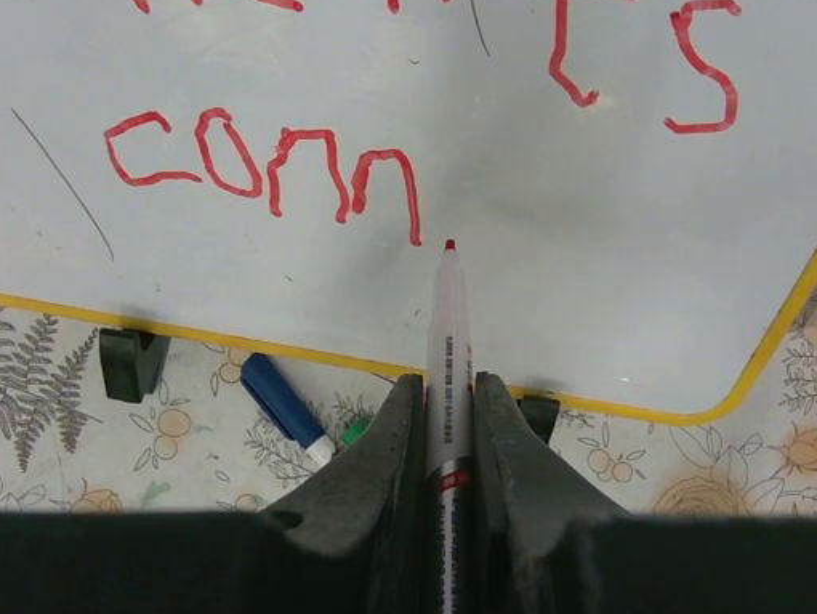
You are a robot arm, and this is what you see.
What's the straight-line gap from fingertip to the marker @ column 447, row 331? (Unit: cm) Number only. 1.6
